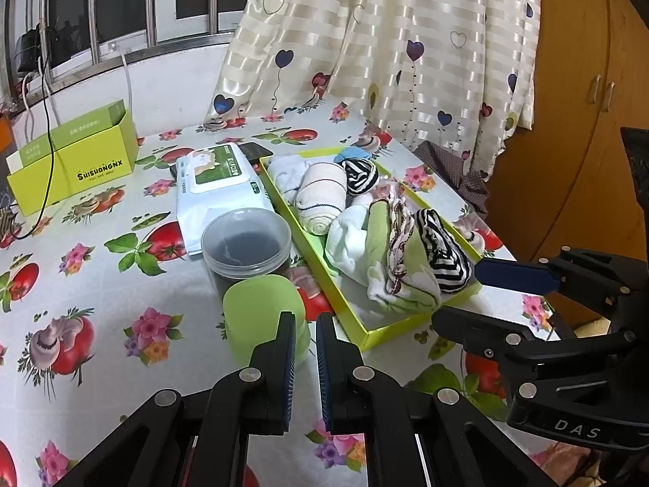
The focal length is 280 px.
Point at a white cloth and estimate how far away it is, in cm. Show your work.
Pixel: (320, 201)
Endpoints: (296, 198), (345, 198)
Size in the image = 345 - 296 = 49 px
True size ≈ 4.8 cm
Depth = focal length × true size / size in the image = 280 × 4.8 / 49 = 27.4 cm
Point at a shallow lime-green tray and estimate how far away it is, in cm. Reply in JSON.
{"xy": [365, 338], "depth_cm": 18.3}
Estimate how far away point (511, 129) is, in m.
0.652
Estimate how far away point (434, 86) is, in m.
0.631
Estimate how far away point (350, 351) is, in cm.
9.5
